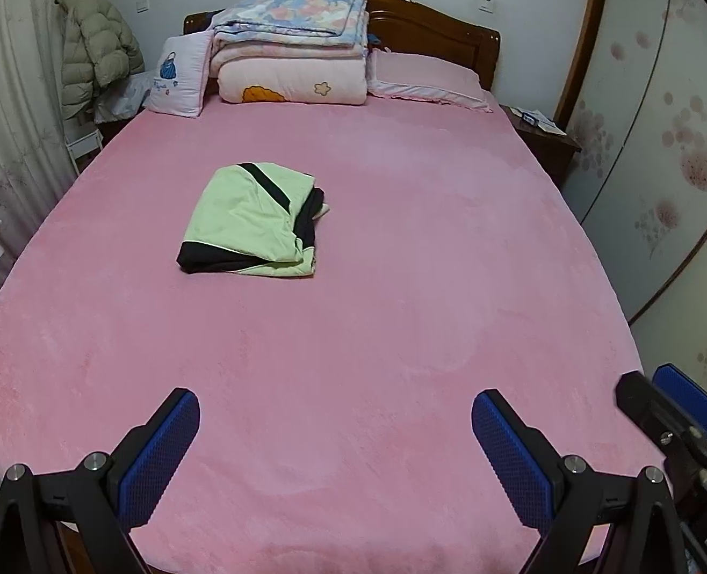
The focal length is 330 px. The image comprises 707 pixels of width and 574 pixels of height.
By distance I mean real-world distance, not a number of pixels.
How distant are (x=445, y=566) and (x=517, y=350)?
1.326ft

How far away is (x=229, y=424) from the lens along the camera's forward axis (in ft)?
1.438

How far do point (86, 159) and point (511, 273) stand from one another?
2.239 meters

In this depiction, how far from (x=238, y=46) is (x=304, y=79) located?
0.313 meters

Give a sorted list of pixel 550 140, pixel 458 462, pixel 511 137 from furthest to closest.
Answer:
pixel 550 140
pixel 511 137
pixel 458 462

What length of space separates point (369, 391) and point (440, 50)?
1.806 m

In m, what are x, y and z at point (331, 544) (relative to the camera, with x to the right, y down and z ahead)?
(-0.023, 0.337, 0.340)

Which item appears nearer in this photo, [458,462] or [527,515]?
[527,515]

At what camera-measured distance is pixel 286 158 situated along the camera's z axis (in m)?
0.932

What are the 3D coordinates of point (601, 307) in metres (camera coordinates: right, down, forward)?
(0.639, 0.046, 0.676)

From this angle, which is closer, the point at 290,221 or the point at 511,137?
the point at 290,221

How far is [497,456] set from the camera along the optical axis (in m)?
0.089

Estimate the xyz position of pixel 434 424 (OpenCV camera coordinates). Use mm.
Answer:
(127, 211, 471)

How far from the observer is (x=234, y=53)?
103.8 cm

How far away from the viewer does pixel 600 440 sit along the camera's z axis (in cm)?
45.3

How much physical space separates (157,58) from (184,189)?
59.82 inches

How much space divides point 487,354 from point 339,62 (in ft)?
3.867

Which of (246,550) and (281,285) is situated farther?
(281,285)

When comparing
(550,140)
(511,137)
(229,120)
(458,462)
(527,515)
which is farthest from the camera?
(550,140)

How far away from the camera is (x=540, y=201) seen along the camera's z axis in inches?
36.87

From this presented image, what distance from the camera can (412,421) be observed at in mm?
473

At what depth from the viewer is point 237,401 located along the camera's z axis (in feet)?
1.524

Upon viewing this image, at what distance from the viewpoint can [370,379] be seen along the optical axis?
1.687 ft
